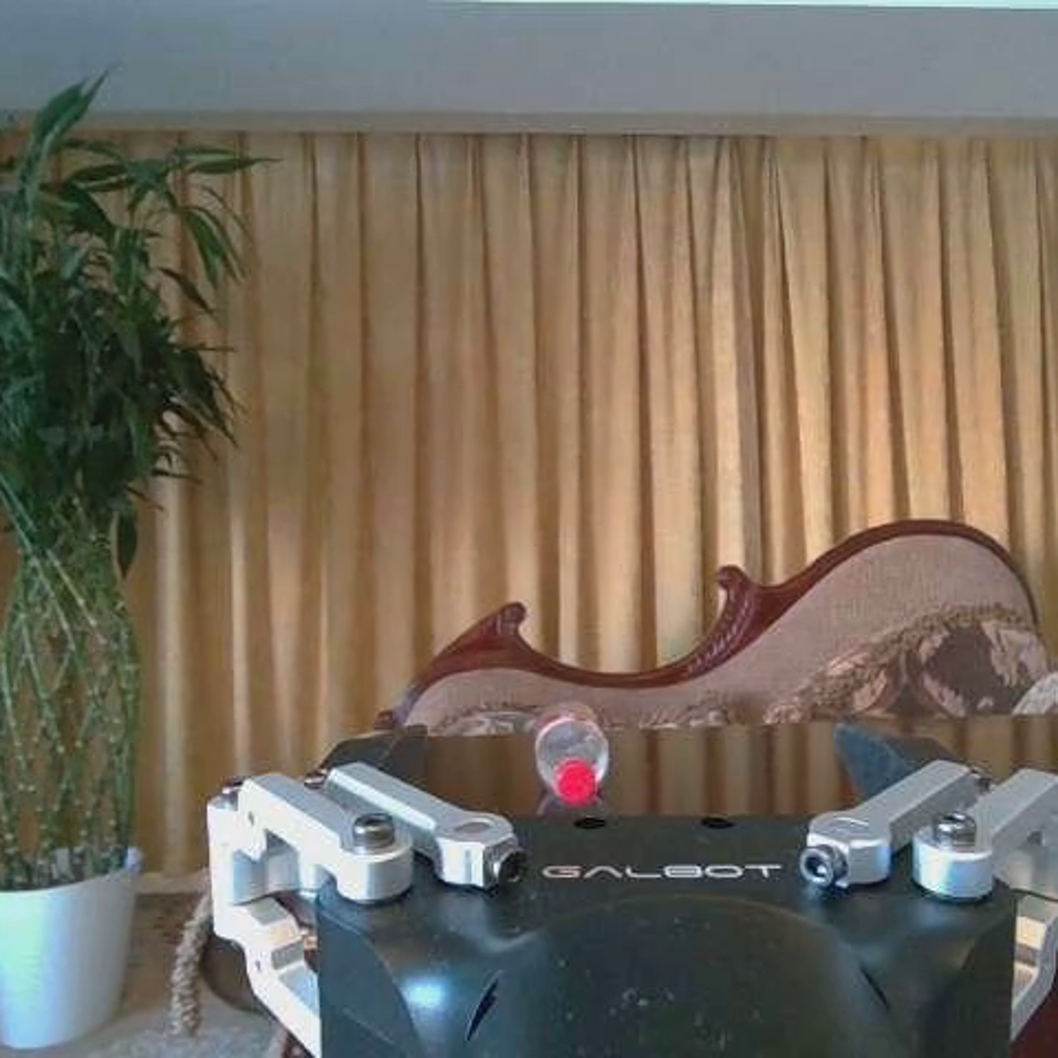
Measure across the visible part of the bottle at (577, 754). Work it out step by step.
Physical size ≈ 6.4 cm
Opposite edges: (536, 754), (607, 754)
Apparent size = 607 - 536 = 71 px
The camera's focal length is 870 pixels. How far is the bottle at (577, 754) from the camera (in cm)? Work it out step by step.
Depth = focal length × physical size / apparent size = 870 × 6.4 / 71 = 78.4 cm
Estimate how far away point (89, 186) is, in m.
2.08
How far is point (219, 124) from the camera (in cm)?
260.8
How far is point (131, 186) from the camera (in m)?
2.19
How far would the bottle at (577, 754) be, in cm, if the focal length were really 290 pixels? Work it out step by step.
Depth = focal length × physical size / apparent size = 290 × 6.4 / 71 = 26.1 cm
